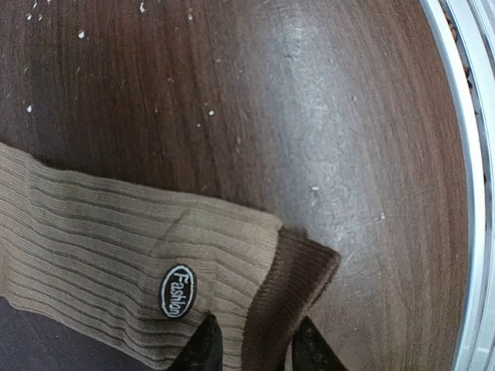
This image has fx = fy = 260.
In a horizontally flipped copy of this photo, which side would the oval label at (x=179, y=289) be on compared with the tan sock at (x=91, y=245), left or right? Left.
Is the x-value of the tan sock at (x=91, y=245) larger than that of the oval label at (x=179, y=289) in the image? No.
